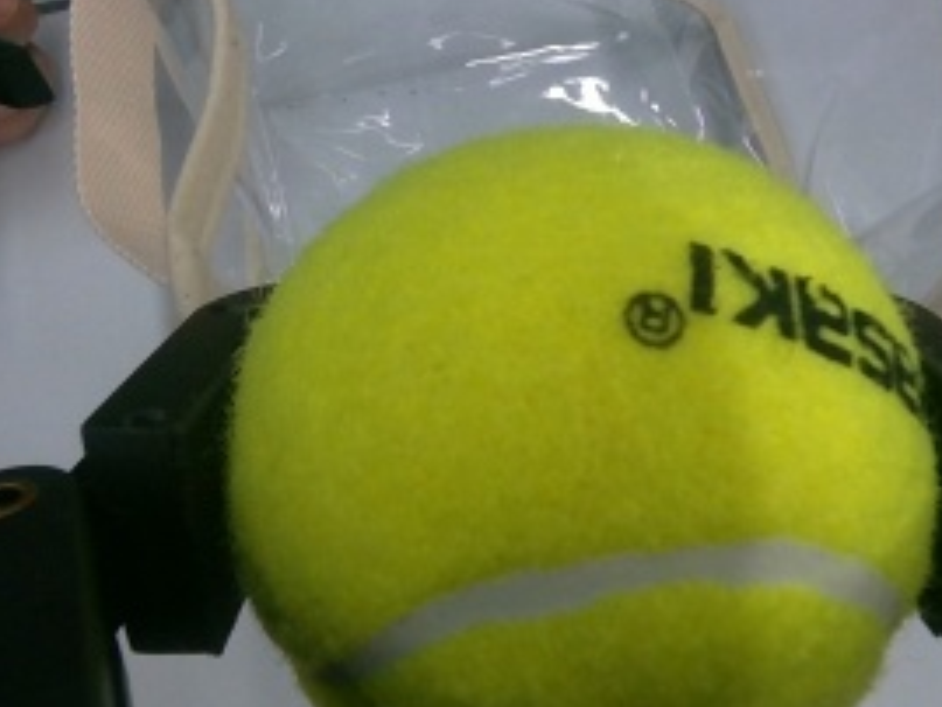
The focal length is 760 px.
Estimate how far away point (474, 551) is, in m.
0.058
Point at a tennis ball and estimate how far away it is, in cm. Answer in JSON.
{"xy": [583, 456], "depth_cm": 5.7}
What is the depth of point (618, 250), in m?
0.064
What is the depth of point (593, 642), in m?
0.057
